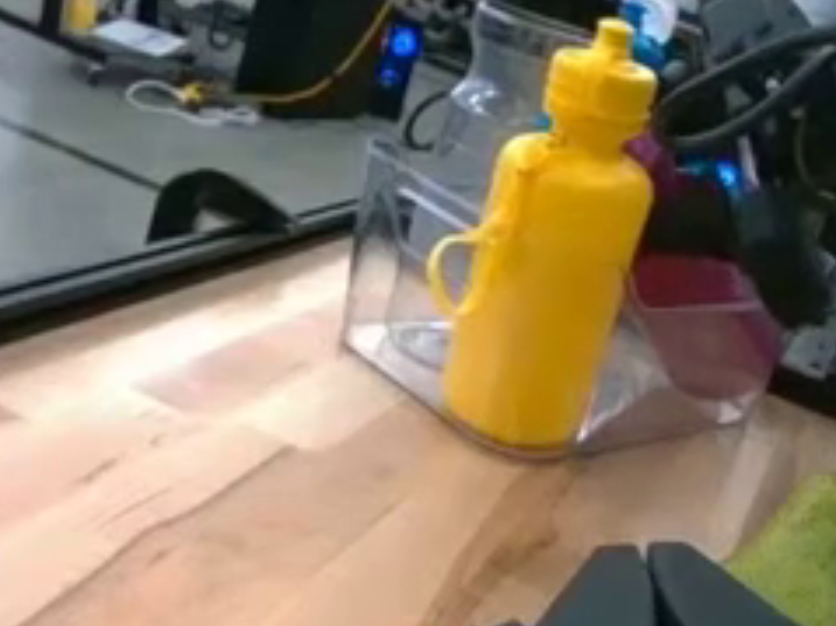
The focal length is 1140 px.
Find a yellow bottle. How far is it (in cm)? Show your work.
Pixel: (554, 236)
Endpoints: (481, 430), (603, 21)
Span in the image = √((603 − 481)² + (430 − 21)²) = 427 px
True span ≈ 19.2 cm
Depth = focal length × true span / span in the image = 1140 × 19.2 / 427 = 51.3 cm
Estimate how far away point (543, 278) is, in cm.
50.1
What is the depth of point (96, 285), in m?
0.53
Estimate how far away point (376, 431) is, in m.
0.51
